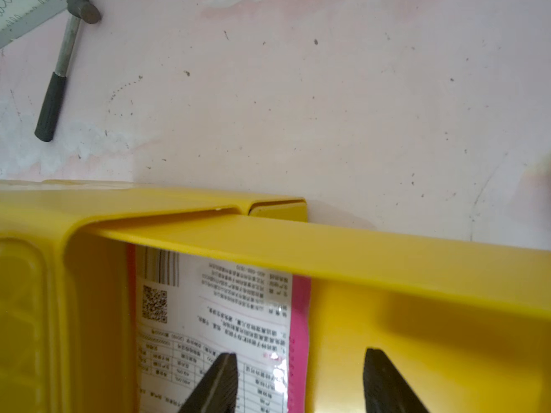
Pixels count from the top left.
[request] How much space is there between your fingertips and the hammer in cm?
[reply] 37.4
